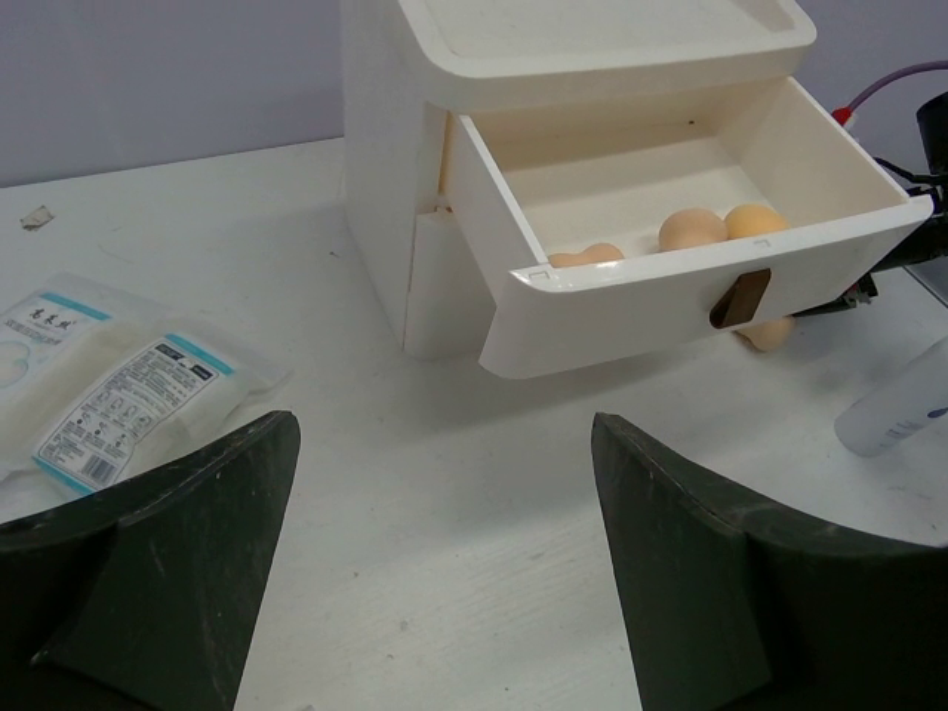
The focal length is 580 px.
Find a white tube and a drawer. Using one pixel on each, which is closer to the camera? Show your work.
White tube: pixel (907, 403), depth ≈ 43.9 cm
Drawer: pixel (560, 178), depth ≈ 39.0 cm
Compare the depths: 39.0 < 43.9
Answer: drawer
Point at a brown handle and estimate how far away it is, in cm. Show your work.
Position in the image: (735, 310)
Opposite edges: (720, 328), (768, 269)
Apparent span = √((768 - 720)² + (328 - 269)²) = 76 px
Actual span ≈ 3.8 cm
Distance from the camera = focal length · actual span / apparent span = 580 · 3.8 / 76 = 29.0 cm
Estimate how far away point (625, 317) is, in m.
0.290
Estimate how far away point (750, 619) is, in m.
0.068
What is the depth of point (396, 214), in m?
0.407
